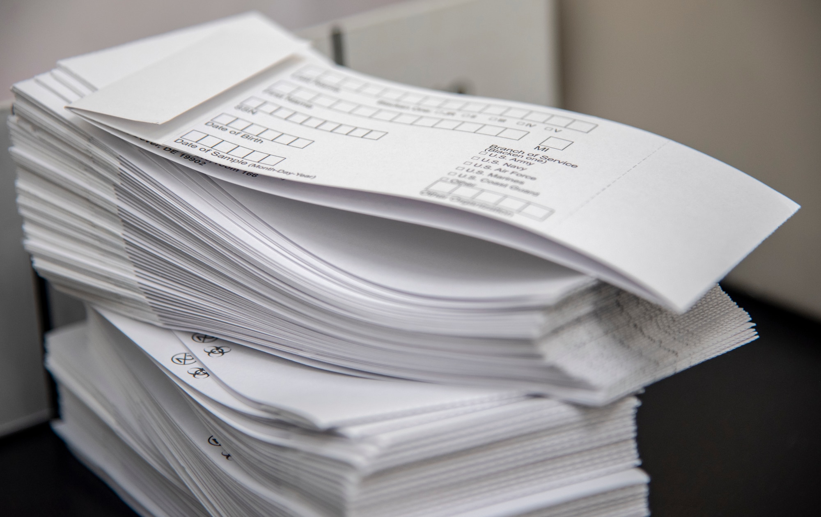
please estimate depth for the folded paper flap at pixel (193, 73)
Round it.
0.27 m

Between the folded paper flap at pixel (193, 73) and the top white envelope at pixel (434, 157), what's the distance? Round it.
0.08 m

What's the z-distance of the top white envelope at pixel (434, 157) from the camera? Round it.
0.24 m

